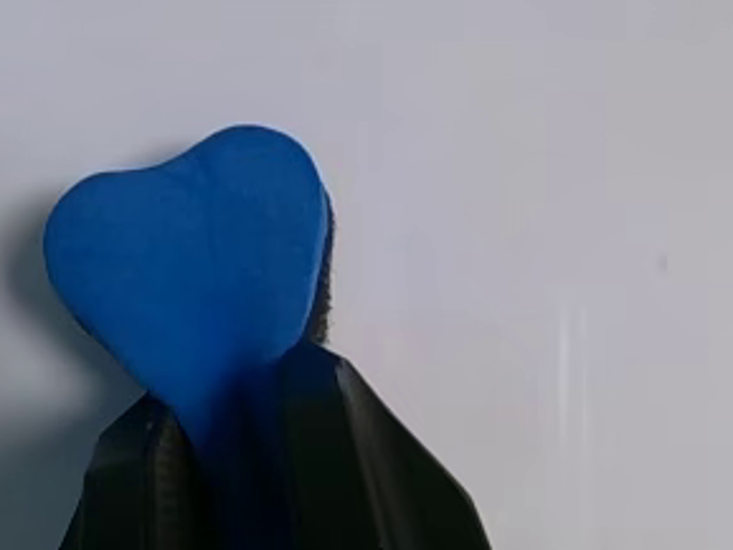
Figure out whether the blue eraser seen at (194, 234) or pixel (358, 442) is nearer the camera.
Answer:
pixel (358, 442)
Estimate the camera's range to pixel (227, 242). (in centimeters) No need to be exact.
Answer:
13 centimetres
Which one is farther, camera-wise: pixel (353, 434) or pixel (523, 477)?
Answer:
pixel (523, 477)
Could you estimate how far pixel (371, 272) is from the camera? (in centimeters) No need to be exact.
Answer:
17 centimetres
Depth-wise, pixel (249, 523) or pixel (541, 508): which comes first?
Answer:
pixel (249, 523)
How far off is the blue eraser seen at (194, 234) from pixel (371, 272)? (in centimeters) No need to be exact.
Answer:
4 centimetres
